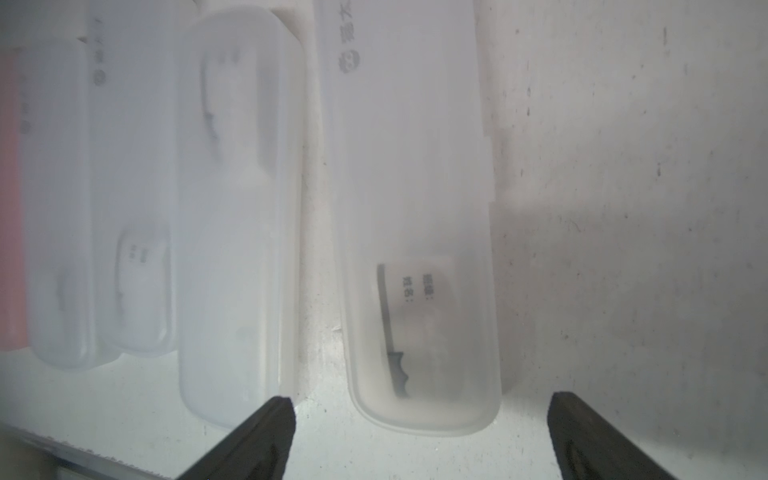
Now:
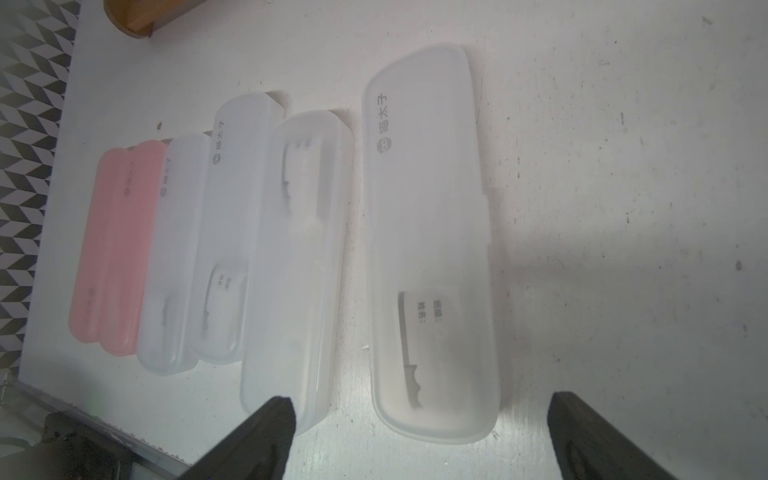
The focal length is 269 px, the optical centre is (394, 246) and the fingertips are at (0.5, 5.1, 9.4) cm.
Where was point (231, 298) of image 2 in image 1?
[151, 275]
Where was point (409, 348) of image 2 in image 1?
[393, 332]
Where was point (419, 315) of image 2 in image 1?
[404, 293]
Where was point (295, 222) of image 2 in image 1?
[228, 172]
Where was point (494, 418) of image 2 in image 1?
[496, 408]
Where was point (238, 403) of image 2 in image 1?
[178, 397]
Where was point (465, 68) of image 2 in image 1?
out of view
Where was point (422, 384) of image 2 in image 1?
[410, 373]
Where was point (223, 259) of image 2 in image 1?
[131, 224]
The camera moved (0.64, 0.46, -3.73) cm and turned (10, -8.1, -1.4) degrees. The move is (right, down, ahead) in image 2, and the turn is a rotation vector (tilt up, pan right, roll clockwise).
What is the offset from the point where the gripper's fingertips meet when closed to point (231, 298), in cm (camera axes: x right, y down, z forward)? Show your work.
In image 1: (151, 275)
Lens distortion: small
Corrected for the turn = (151, 275) rotated by (-10, 8.1, 1.4) degrees = (206, 313)
Parallax in x = 206 - 231 = -25 px
Pixels from centre = 206 - 394 = -188 px
Depth = (focal length * move right - pixels from centre * move ahead) / parallax = (269 * 0.64 - (-188) * (-3.73)) / (-25) = (172.16 - 701.24) / (-25) = -529.08 / (-25) = 21.2 cm
Right of the camera ~ -12.9 cm
Down from the camera ~ 3.8 cm
From the fingertips = (right, down, depth) - fingertips = (-12.9, 3.8, 21.2) - (0.5, 5.1, 9.4) = (-13.4, -1.3, 11.8) cm
Would closing now pinch that exact spot? no
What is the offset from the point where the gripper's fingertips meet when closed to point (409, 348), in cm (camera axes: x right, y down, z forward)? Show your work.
In image 1: (393, 332)
Lens distortion: small
Corrected for the turn = (393, 332) rotated by (-10, 8.1, 1.4) degrees = (430, 389)
Parallax in y = 389 - 348 = 41 px
Pixels from centre = 389 - 246 = 143 px
Depth = (focal length * move down - pixels from centre * move ahead) / parallax = (269 * 0.46 - 143 * (-3.73)) / 41 = (123.74 - (-533.39)) / 41 = 657.13 / 41 = 16.0 cm
Right of the camera ~ 0.9 cm
Down from the camera ~ 5.6 cm
From the fingertips = (right, down, depth) - fingertips = (0.9, 5.6, 16.0) - (0.5, 5.1, 9.4) = (0.4, 0.5, 6.6) cm
Would closing now pinch that exact spot? no
